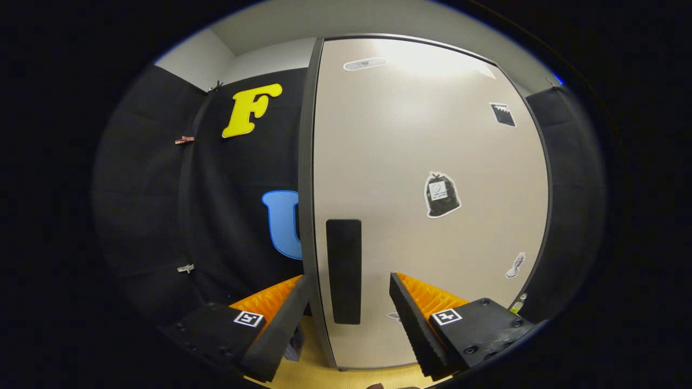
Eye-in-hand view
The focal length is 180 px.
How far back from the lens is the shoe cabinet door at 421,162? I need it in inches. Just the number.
6.2
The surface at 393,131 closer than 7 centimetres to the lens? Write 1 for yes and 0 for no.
0
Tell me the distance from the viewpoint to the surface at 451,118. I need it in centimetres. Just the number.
15.3
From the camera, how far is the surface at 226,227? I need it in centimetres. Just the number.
55.9
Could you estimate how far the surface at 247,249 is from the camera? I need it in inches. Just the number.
22.5
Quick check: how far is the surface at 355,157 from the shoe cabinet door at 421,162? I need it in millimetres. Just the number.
64
